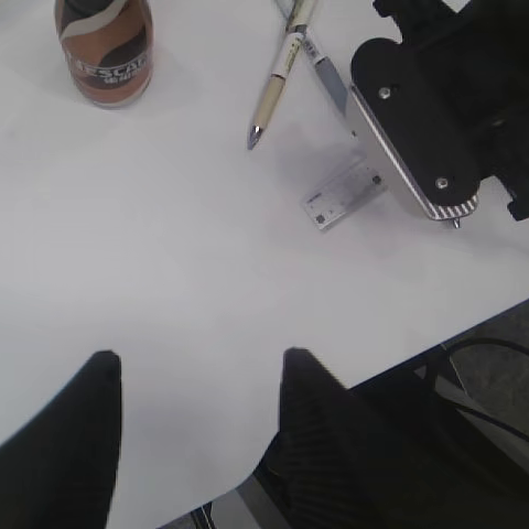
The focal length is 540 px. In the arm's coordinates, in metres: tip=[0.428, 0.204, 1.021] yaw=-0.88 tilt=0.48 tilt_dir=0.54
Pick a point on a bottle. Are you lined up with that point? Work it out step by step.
Bottle: at (104, 50)
Spot straight below the gripper: (166, 332)
Error right in the picture ≈ -0.040 m
Error up in the picture ≈ 0.164 m
Picture right, in the arm's axes = (cos(yaw), sin(yaw)) = (cos(-0.88), sin(-0.88)) = (0.637, -0.771)
Picture up, in the arm's axes = (-sin(yaw), cos(yaw)) = (0.771, 0.637)
Move = error right * picture right + error up * picture up = -0.040 * (0.637, -0.771) + 0.164 * (0.771, 0.637) = (0.101, 0.135) m
Goal = tip + move = (0.428, 0.204) + (0.101, 0.135) = (0.529, 0.339) m
Length of the move = sqrt(0.101^2 + 0.135^2) = 0.169 m
Lined up (within 0.02 m)? 0.169 >= 0.02, so no
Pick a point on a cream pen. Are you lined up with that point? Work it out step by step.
Cream pen: at (279, 77)
Spot straight below the gripper: (166, 332)
Error right in the picture ≈ 0.079 m
Error up in the picture ≈ 0.183 m
Picture right, in the arm's axes = (cos(yaw), sin(yaw)) = (cos(-0.88), sin(-0.88)) = (0.637, -0.771)
Picture up, in the arm's axes = (-sin(yaw), cos(yaw)) = (0.771, 0.637)
Move = error right * picture right + error up * picture up = 0.079 * (0.637, -0.771) + 0.183 * (0.771, 0.637) = (0.191, 0.056) m
Goal = tip + move = (0.428, 0.204) + (0.191, 0.056) = (0.619, 0.260) m
Length of the move = sqrt(0.191^2 + 0.056^2) = 0.199 m
Lined up (within 0.02 m)? 0.199 >= 0.02, so no
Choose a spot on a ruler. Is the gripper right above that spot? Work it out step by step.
Ruler: at (345, 193)
Spot straight below the gripper: (166, 332)
Error right in the picture ≈ 0.130 m
Error up in the picture ≈ 0.103 m
Picture right, in the arm's axes = (cos(yaw), sin(yaw)) = (cos(-0.88), sin(-0.88)) = (0.637, -0.771)
Picture up, in the arm's axes = (-sin(yaw), cos(yaw)) = (0.771, 0.637)
Move = error right * picture right + error up * picture up = 0.130 * (0.637, -0.771) + 0.103 * (0.771, 0.637) = (0.162, -0.035) m
Goal = tip + move = (0.428, 0.204) + (0.162, -0.035) = (0.590, 0.169) m
Length of the move = sqrt(0.162^2 + (-0.035)^2) = 0.166 m
Lined up (within 0.02 m)? 0.166 >= 0.02, so no
